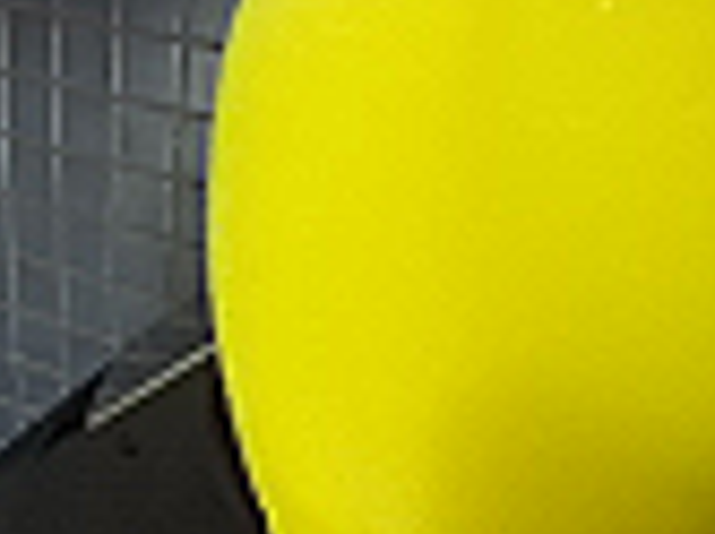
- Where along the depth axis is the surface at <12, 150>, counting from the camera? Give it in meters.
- 0.581 meters
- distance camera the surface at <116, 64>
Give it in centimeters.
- 52.7 centimeters
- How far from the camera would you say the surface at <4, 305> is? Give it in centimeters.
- 63.7 centimeters
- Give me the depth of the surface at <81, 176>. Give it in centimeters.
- 56.8 centimeters
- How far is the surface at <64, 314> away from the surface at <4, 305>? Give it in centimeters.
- 6.0 centimeters
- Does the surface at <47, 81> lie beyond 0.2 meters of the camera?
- Yes
